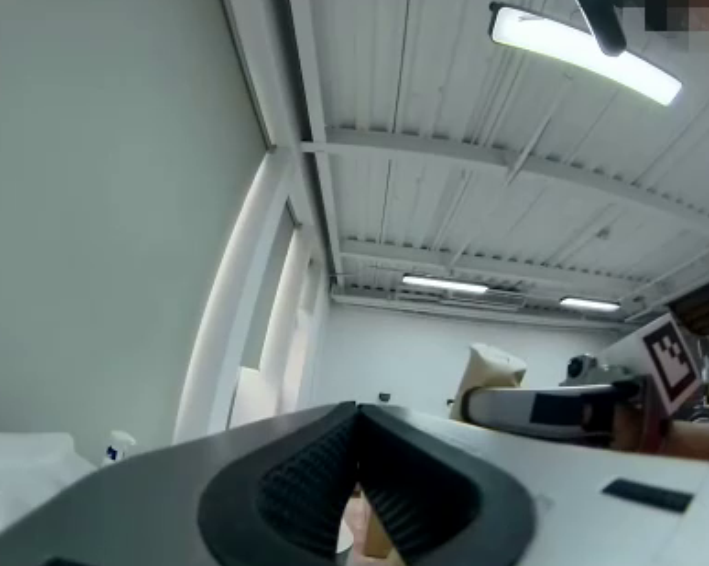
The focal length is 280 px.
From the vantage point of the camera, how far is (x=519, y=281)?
382.6 centimetres

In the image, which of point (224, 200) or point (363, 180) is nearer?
point (224, 200)

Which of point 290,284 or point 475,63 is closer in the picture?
point 475,63

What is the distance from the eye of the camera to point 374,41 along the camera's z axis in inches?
49.45

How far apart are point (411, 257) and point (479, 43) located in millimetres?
2467

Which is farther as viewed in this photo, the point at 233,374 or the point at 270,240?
the point at 270,240

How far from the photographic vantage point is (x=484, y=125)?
5.517ft

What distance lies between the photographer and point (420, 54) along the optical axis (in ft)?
4.237

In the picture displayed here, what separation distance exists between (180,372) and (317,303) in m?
2.341

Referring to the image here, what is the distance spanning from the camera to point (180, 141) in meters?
0.906

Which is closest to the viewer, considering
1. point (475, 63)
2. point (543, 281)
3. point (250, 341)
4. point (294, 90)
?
point (475, 63)

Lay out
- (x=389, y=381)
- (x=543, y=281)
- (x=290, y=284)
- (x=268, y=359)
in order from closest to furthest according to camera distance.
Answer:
(x=268, y=359)
(x=290, y=284)
(x=543, y=281)
(x=389, y=381)

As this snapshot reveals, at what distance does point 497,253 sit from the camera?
3.297m

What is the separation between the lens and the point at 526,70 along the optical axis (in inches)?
48.37

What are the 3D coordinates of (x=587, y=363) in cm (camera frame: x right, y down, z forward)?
(19.7, 7.1, 19.1)

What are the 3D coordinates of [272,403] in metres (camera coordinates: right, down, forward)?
(-0.681, 1.010, 2.158)

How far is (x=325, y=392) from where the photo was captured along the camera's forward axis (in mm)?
4199

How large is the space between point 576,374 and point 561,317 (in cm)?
540.3

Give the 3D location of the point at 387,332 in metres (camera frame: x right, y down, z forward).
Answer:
(0.542, 0.818, 4.502)

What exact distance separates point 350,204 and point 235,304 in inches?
70.92

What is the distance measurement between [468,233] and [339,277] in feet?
6.521

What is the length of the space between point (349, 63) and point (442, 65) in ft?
1.859

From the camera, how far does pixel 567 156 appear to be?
1743mm
